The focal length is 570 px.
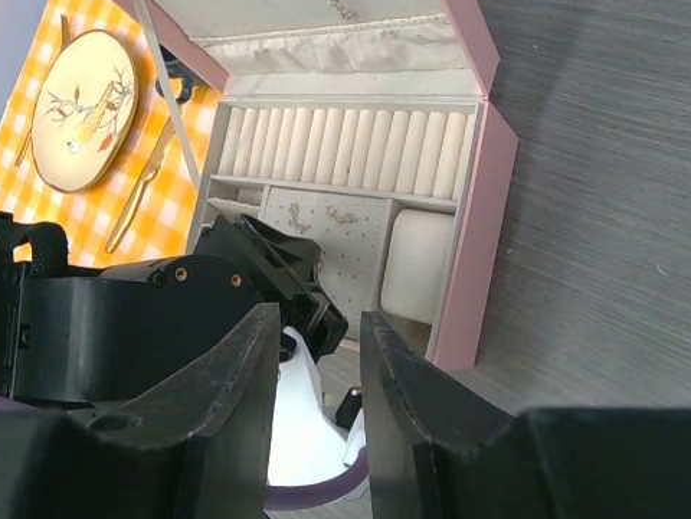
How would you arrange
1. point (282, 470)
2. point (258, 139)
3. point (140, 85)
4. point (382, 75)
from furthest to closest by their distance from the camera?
point (140, 85) > point (258, 139) > point (382, 75) > point (282, 470)

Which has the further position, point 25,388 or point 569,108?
point 569,108

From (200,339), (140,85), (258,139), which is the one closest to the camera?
(200,339)

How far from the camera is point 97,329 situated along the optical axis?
15.7 cm

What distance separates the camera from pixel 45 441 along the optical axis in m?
0.033

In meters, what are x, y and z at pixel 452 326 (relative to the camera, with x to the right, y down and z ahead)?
(0.067, 0.042, 0.356)

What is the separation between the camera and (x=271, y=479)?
0.844 ft

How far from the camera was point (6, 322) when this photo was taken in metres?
0.184

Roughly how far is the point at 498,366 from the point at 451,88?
193mm

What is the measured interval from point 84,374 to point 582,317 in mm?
319

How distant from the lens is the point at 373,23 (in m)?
0.337

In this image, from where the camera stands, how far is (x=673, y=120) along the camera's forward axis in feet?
1.198

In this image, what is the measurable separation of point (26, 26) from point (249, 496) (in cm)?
90.8

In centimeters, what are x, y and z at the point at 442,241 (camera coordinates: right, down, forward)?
(6.0, -1.1, 35.3)

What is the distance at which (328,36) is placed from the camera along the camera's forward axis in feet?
1.183

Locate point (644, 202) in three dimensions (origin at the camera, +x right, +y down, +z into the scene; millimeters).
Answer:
(193, -37, 367)

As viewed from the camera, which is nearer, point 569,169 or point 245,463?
point 245,463

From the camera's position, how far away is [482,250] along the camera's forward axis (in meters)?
0.384

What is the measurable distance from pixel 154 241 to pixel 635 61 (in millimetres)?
463

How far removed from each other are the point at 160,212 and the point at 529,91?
38.3 centimetres

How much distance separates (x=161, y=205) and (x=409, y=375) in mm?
543

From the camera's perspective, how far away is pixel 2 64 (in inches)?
31.12

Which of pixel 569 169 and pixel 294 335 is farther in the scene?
pixel 569 169
